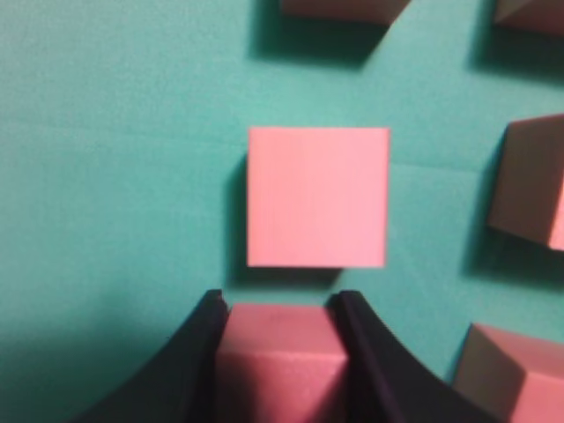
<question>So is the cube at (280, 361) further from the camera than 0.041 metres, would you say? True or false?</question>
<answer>True</answer>
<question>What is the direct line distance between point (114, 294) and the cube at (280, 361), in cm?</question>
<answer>5.8 centimetres</answer>
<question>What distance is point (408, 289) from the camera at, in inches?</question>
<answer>4.8 inches</answer>
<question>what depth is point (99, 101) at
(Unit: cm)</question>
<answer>11.8 centimetres</answer>
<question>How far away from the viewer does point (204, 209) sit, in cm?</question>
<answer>12.1 centimetres</answer>
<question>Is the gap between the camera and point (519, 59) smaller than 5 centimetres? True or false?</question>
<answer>False</answer>
